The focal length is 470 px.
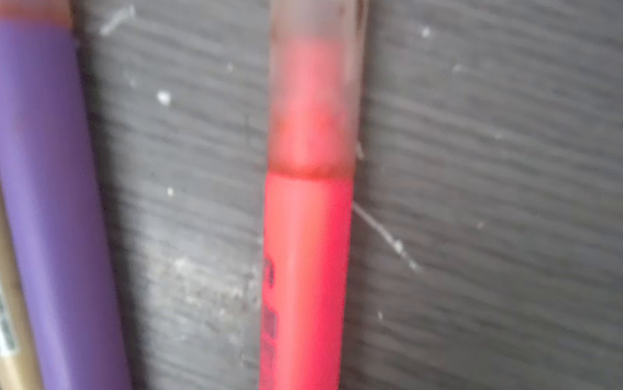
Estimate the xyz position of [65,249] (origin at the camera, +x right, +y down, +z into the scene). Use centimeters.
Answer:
(-4.3, 1.0, 8.4)

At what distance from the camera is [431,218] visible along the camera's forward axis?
0.279 ft

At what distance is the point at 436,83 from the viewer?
0.269 feet

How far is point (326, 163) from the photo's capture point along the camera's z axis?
7.4cm

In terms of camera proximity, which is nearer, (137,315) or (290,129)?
(290,129)

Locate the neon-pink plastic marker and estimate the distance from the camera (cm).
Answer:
(303, 314), 7.7 cm

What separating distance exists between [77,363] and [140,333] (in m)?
0.014

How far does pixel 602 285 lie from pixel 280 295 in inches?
2.30

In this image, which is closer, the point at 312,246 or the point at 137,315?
the point at 312,246

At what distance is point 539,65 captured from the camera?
7.9 cm

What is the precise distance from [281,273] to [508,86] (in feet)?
0.158

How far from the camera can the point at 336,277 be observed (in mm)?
77

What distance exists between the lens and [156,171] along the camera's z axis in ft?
0.301

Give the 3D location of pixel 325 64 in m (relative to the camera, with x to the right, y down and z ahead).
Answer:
(0.002, -0.017, 0.072)

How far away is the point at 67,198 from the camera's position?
3.32 inches

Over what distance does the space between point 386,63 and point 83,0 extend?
2.13 inches

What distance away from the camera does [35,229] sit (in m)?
0.083
